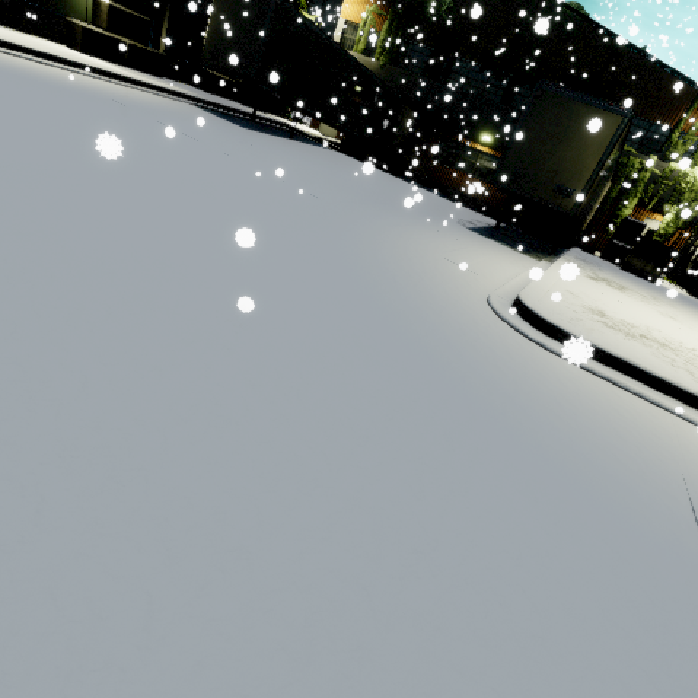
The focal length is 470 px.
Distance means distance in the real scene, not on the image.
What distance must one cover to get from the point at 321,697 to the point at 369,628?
35 cm

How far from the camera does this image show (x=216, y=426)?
2.65m

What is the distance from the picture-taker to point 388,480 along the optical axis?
2.75m

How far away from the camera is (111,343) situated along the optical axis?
3010mm

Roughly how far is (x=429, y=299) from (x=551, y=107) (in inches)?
399

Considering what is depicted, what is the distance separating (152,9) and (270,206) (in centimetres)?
1915

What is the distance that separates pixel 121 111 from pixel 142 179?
6251mm

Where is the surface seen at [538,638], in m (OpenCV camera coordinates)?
(0.89, 1.37, 2.12)

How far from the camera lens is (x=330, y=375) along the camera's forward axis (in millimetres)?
3635

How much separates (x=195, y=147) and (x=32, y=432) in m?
9.93

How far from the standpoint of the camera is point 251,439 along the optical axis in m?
2.65

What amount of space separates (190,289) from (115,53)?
67.0ft

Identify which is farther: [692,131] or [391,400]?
[692,131]

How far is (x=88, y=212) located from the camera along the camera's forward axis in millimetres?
4920

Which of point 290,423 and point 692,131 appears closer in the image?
point 290,423

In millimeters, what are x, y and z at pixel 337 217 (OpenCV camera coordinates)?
(-235, -2526, 9263)

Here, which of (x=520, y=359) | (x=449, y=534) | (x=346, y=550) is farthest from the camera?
(x=520, y=359)

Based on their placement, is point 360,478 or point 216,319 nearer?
point 360,478

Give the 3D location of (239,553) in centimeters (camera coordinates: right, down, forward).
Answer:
(-48, 89, 197)

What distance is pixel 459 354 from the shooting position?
502 centimetres

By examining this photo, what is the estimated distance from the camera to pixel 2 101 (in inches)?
314

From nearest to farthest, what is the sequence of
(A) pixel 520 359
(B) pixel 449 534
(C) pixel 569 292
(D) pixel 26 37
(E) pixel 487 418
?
1. (B) pixel 449 534
2. (E) pixel 487 418
3. (A) pixel 520 359
4. (C) pixel 569 292
5. (D) pixel 26 37

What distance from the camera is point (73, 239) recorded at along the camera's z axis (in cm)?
421
